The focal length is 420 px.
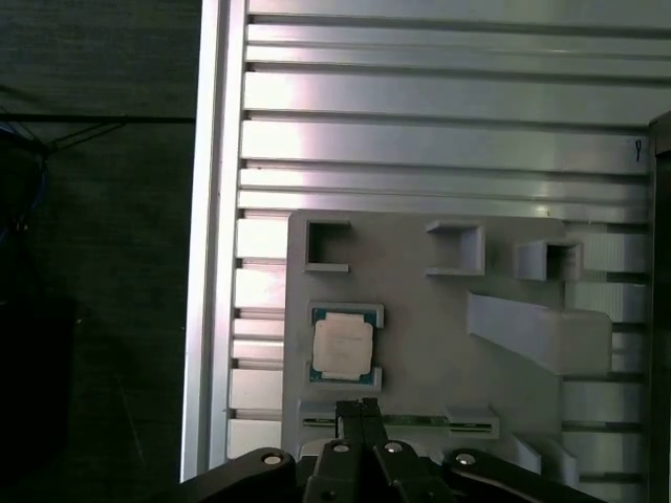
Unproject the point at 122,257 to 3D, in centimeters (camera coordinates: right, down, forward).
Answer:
(-60.6, 0.4, 118.7)

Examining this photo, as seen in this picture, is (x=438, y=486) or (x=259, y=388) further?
(x=259, y=388)

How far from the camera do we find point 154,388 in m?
1.167

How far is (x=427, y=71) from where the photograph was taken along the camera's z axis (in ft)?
1.105

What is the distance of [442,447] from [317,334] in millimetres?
132

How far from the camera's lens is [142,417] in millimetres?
1165

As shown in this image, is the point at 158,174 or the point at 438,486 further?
the point at 158,174

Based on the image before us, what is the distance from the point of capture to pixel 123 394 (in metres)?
1.167

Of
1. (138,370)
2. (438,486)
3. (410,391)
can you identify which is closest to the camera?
(438,486)

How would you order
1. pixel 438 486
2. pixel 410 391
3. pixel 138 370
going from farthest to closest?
pixel 138 370 > pixel 410 391 > pixel 438 486

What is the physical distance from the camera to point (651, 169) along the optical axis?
12.65 inches

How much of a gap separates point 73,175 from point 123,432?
0.752 metres

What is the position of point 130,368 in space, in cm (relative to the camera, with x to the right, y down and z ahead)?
(-57.4, 31.9, 117.0)

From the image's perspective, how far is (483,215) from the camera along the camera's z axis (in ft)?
1.091

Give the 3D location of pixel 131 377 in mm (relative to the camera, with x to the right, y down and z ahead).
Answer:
(-571, 345, 1169)

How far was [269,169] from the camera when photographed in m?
0.338

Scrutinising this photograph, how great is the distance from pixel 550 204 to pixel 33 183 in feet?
4.247

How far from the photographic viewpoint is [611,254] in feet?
1.086

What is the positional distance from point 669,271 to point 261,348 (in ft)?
1.039

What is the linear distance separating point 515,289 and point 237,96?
269 mm

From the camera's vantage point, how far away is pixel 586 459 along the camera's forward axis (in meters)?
0.328

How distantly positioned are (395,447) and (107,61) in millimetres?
1449

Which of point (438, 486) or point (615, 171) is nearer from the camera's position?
point (438, 486)
